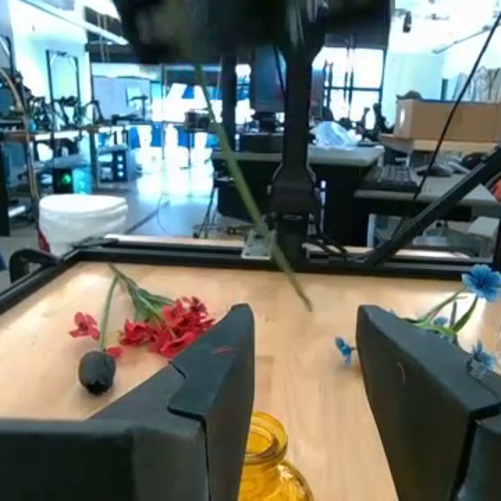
[request] how much do we shift the wrist sideways to center the fingers on the yellow vase
[mm]
[reply] left by 7 millimeters
[request] Give the along-axis distance from the fingertip plane to the yellow vase. [mm]
[reply] 55 millimeters
[request] Gripper-frame vertical error to the yellow vase? [mm]
[reply] down by 105 millimeters
